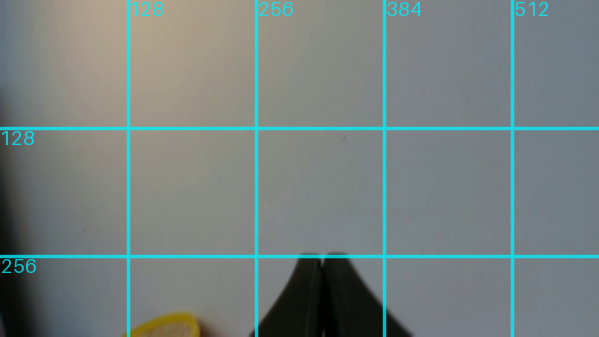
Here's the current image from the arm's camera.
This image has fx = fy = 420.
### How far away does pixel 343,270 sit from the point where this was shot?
4.1 inches.

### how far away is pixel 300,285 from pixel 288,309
0.4 inches.

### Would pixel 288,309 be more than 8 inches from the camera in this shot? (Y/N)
N.

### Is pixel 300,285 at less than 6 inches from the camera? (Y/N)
Y.

